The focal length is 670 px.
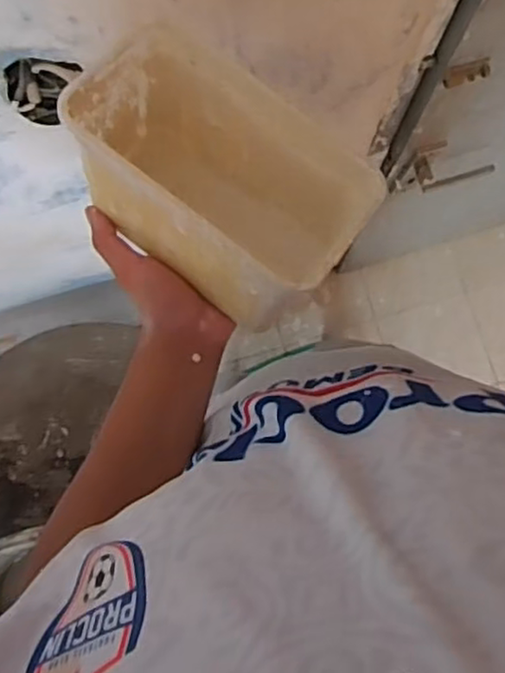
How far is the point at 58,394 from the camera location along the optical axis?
1.385 meters

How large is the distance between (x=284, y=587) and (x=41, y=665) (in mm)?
117

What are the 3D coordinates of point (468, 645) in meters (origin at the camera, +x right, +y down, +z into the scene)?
(0.069, 0.099, 0.217)

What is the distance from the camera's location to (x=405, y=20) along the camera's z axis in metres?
0.607

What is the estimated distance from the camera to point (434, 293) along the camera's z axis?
6.925ft

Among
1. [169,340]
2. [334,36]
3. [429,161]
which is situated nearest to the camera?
[169,340]

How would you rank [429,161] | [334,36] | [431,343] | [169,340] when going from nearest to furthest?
1. [169,340]
2. [334,36]
3. [429,161]
4. [431,343]

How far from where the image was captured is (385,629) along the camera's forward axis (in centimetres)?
23.1

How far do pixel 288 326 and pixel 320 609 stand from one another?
1.886 meters

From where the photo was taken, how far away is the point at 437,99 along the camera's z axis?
809 mm

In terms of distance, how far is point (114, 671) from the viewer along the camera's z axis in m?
0.275

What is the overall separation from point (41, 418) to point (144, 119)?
0.992 meters

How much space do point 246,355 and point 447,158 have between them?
117.6cm

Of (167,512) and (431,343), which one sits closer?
(167,512)

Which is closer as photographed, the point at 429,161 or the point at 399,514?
the point at 399,514

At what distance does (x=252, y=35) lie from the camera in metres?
0.574

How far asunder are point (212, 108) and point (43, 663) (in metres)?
0.356

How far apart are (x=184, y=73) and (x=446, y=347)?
1.796 meters

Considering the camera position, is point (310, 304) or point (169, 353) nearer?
point (169, 353)

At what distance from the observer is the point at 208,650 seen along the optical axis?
0.252 metres

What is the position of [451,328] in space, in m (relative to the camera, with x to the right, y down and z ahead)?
(0.643, -0.026, 2.117)

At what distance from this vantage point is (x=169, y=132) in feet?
1.692

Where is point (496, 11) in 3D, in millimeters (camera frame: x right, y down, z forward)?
(231, -308, 600)
